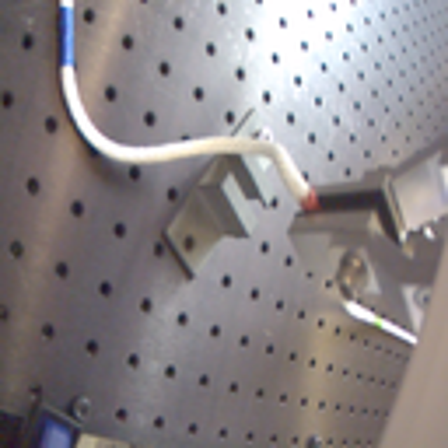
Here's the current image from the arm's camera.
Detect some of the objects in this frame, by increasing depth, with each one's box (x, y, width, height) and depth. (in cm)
white cable: [60, 0, 255, 210]; 17.2 cm
gray metal bracket: [164, 112, 109, 164]; 20.8 cm
white cable: [343, 301, 73, 45]; 30.7 cm

